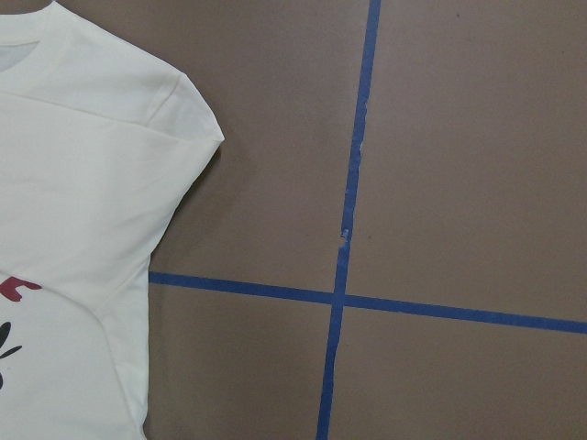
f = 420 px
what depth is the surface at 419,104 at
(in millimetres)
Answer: around 379 millimetres
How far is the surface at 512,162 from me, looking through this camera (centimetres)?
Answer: around 37.7 centimetres
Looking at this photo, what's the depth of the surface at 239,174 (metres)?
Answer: around 0.375 metres
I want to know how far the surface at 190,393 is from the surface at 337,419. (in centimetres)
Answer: around 12.9 centimetres
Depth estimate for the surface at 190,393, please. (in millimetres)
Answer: around 365 millimetres
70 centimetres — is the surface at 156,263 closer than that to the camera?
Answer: yes
